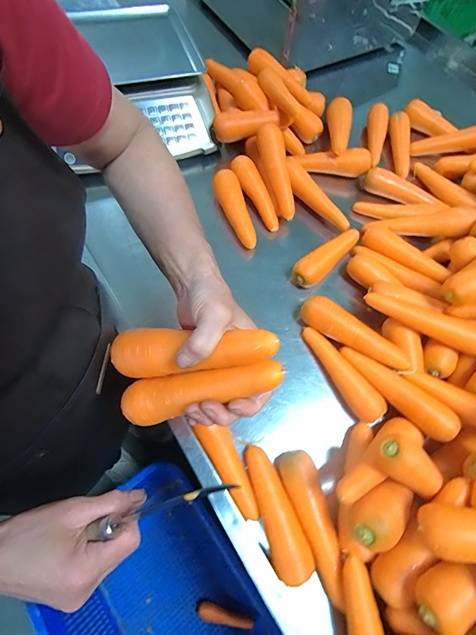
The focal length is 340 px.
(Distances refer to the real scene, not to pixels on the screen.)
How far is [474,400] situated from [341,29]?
86.7cm

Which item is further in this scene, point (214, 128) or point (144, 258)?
point (214, 128)

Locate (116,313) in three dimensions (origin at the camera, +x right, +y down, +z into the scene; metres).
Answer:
(-0.184, -0.006, 0.514)

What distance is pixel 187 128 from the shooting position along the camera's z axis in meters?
0.681

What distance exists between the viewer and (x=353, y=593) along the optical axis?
37.4 centimetres

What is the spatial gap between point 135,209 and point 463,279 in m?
0.441

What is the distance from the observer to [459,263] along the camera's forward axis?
0.558m

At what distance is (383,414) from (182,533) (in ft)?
2.913

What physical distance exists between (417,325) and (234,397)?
0.356 meters

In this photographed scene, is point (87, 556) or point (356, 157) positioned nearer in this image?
point (87, 556)

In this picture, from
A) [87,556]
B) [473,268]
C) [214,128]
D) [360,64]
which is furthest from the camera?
[360,64]

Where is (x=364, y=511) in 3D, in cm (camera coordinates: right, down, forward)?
(13.1, 20.1, 35.2)

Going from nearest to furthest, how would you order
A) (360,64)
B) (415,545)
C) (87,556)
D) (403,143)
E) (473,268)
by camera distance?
(87,556), (415,545), (473,268), (403,143), (360,64)

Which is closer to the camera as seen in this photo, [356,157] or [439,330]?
[439,330]

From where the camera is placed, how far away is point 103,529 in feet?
0.899

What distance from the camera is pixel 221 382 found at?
0.278 metres

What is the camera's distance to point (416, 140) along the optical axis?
0.792 meters

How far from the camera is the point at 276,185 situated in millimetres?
644

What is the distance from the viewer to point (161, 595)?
3.264 ft

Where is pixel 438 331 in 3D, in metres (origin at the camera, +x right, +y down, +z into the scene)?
(0.293, 0.020, 0.497)

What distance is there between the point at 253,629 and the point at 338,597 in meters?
0.749

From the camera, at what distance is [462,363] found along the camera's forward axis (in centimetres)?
50.4

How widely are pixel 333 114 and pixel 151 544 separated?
1.283 meters
